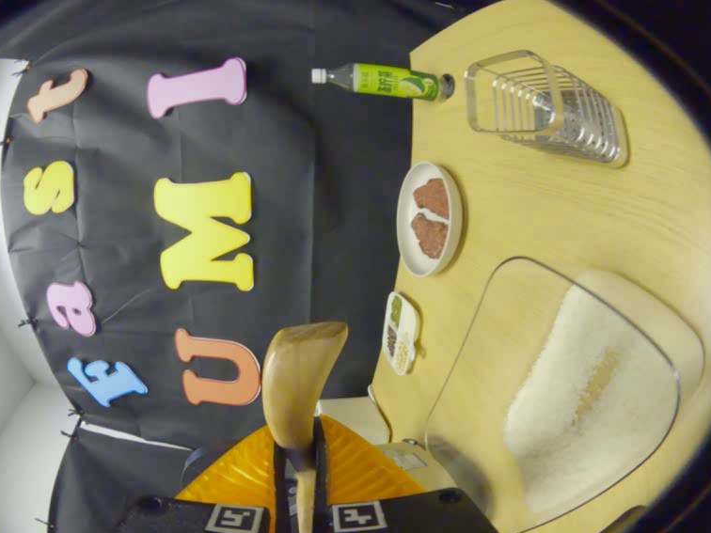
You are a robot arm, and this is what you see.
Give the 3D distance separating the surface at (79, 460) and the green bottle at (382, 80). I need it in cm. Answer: Straight-line distance, the surface at (79, 460) to the green bottle at (382, 80): 183 centimeters.
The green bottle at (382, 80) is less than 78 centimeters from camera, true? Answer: yes
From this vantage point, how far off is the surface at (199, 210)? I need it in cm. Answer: From where the picture was taken, the surface at (199, 210) is about 70 centimeters away.
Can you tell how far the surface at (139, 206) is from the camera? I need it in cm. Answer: The surface at (139, 206) sits 67 centimeters from the camera.
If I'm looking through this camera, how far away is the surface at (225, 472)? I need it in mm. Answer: The z-distance from the camera to the surface at (225, 472) is 72 millimeters.
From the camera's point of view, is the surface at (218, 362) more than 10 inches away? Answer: yes
